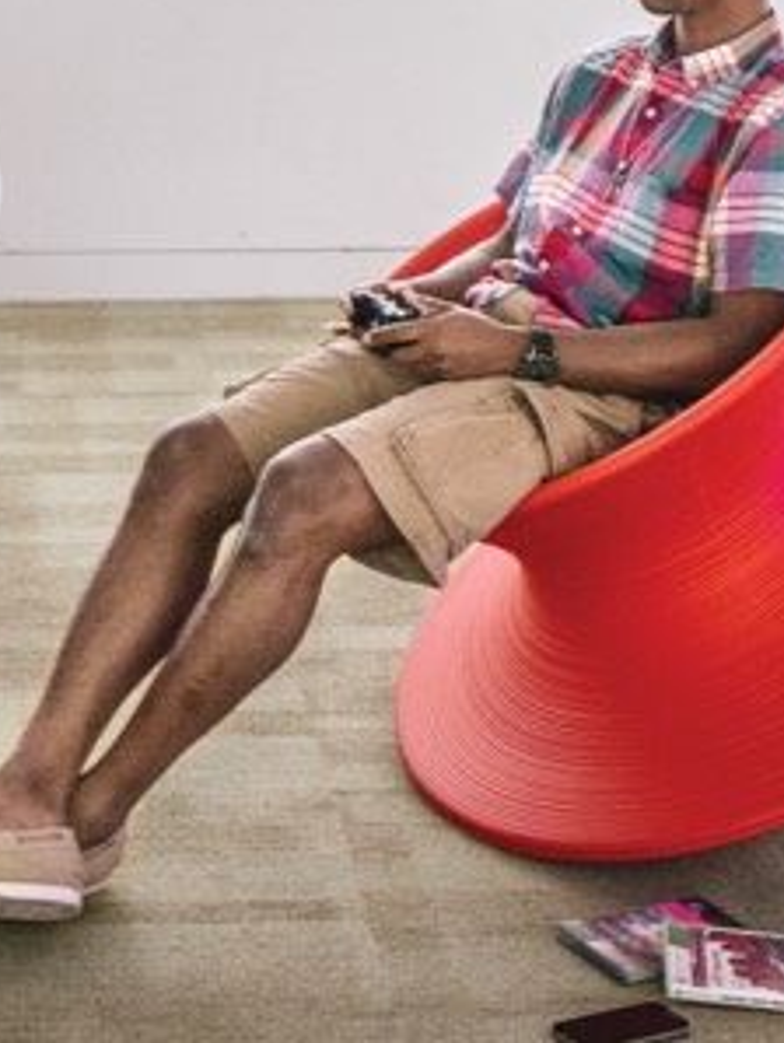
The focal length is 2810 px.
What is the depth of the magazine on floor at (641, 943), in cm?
289.1
